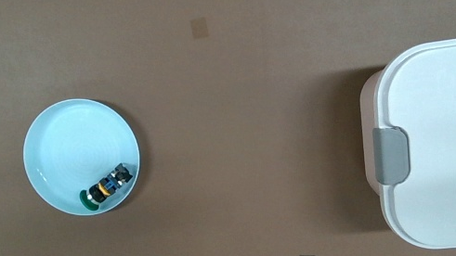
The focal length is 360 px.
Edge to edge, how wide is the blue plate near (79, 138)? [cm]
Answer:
18.3cm
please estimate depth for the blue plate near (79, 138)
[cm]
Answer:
57.3cm
